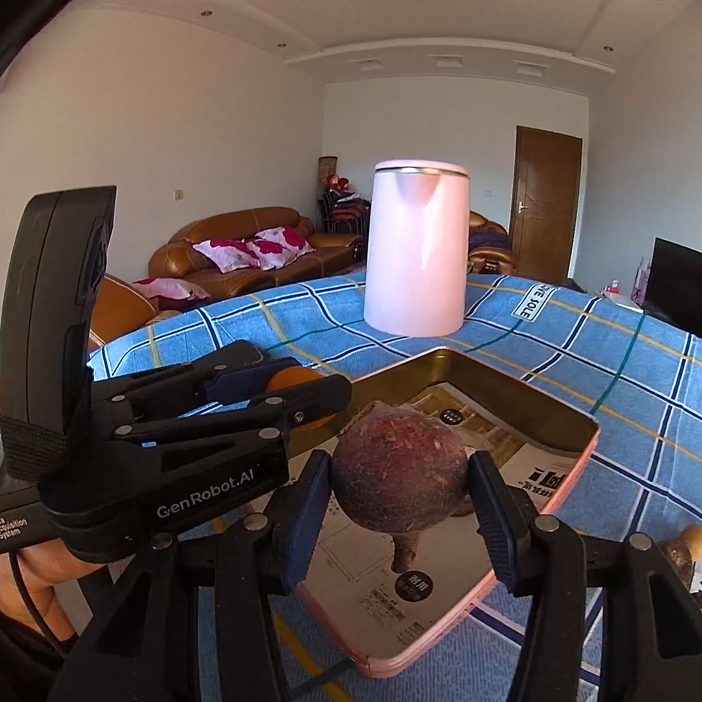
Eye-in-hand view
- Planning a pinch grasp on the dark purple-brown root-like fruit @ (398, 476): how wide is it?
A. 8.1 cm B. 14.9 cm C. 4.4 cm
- C
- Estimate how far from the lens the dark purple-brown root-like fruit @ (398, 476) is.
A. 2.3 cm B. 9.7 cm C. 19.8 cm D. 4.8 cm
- B
